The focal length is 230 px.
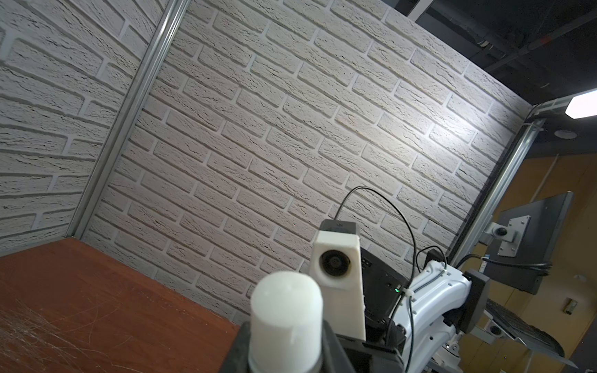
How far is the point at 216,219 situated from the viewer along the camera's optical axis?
2.212 ft

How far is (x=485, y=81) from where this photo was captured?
0.716m

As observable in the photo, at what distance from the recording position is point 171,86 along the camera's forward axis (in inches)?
25.63

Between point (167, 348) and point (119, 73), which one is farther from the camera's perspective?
point (119, 73)

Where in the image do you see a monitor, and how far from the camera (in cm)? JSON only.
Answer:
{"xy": [529, 241], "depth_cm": 62.0}

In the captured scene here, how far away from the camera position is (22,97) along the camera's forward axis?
39.9cm

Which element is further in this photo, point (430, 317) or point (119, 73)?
point (119, 73)

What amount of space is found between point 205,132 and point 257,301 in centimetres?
66.9

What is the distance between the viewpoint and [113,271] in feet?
1.849

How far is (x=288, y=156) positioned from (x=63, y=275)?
1.933 ft

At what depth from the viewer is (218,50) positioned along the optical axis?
2.144 feet

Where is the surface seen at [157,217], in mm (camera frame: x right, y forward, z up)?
(-419, 662, -87)

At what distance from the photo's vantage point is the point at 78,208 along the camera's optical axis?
616 mm

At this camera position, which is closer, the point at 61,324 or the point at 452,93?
the point at 61,324

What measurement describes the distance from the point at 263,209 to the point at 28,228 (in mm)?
558

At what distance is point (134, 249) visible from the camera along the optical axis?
0.662 metres

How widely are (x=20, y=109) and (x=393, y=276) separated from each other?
662mm

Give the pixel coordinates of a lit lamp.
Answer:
(590, 105)

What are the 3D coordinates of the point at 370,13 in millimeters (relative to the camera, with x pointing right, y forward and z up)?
(192, 671, 438)
